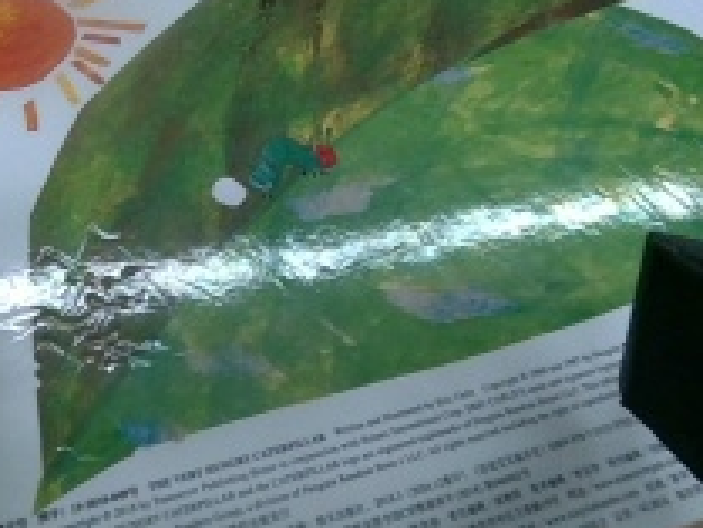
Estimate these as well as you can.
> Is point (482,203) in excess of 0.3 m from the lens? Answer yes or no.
No
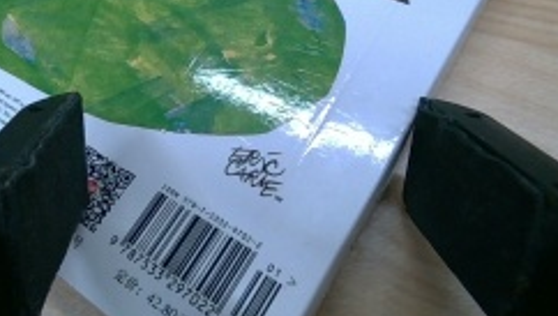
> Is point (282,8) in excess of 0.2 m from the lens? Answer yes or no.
No
